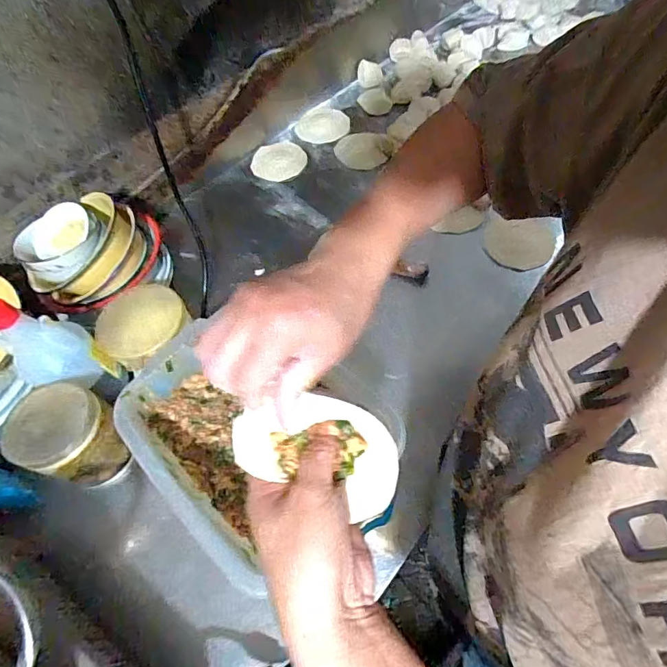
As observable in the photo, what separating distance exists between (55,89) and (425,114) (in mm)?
650

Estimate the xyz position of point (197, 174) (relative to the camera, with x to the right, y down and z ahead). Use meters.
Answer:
(-0.253, -0.303, 0.835)

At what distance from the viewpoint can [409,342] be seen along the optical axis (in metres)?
0.71

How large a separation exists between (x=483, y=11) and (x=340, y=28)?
0.51 meters

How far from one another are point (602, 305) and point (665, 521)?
101 millimetres

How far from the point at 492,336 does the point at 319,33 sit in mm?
718

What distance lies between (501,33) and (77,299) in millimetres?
1115

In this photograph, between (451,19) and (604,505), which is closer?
(604,505)

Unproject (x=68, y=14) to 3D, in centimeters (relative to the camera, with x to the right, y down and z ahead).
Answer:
(-34.8, -42.6, 58.5)

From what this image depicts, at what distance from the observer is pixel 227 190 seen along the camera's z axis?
87.6 centimetres

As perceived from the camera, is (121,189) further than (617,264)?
Yes

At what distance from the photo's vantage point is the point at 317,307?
0.25 meters

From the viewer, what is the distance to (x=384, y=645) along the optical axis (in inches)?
9.21

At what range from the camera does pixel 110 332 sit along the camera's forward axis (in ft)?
2.04

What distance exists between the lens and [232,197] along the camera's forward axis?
2.830 feet

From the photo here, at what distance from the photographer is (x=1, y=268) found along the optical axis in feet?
2.39

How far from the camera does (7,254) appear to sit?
0.72 meters

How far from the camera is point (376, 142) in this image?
2.925 ft

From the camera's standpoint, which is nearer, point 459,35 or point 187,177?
point 187,177

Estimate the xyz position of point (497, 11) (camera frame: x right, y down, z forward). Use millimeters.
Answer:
(443, -867, 1086)

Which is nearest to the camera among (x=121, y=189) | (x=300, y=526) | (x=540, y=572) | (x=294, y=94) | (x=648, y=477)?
(x=648, y=477)

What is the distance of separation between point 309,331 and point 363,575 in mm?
138

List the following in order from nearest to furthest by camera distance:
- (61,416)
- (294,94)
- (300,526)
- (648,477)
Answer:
(648,477) → (300,526) → (61,416) → (294,94)
